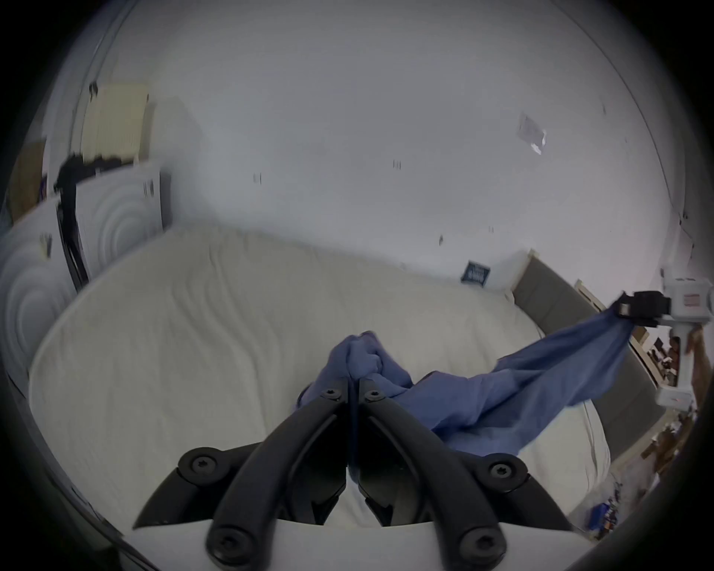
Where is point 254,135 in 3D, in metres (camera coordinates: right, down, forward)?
(-0.485, -0.714, 0.756)

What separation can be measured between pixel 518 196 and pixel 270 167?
1.306 meters

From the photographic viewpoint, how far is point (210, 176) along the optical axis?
83.7 centimetres

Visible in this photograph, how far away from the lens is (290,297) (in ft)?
2.014

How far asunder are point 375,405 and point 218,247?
89.9 cm

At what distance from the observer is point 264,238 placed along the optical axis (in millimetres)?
915

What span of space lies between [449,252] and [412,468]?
1155 millimetres

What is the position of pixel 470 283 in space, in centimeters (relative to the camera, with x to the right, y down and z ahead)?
(67.1, -2.2, 114.3)

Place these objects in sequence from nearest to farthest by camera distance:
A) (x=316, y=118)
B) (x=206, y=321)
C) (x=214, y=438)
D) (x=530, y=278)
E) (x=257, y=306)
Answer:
(x=214, y=438), (x=206, y=321), (x=257, y=306), (x=316, y=118), (x=530, y=278)

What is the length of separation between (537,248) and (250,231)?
1.697 m

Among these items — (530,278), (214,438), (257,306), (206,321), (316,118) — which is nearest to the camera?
(214,438)

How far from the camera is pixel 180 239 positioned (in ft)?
2.296

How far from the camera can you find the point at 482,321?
2.549 ft

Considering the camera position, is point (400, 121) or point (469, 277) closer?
point (400, 121)

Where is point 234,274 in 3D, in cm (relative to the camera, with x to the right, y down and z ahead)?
(-40.5, -3.9, 62.1)

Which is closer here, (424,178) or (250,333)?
(250,333)

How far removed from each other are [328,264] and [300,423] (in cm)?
80.7

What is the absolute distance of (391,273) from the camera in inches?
36.97

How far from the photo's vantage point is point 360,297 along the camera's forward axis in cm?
71.3

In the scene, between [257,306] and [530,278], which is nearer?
[257,306]

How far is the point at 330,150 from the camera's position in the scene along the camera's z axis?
81.8 centimetres

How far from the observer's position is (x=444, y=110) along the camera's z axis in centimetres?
69.3

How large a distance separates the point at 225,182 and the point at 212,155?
0.578 feet
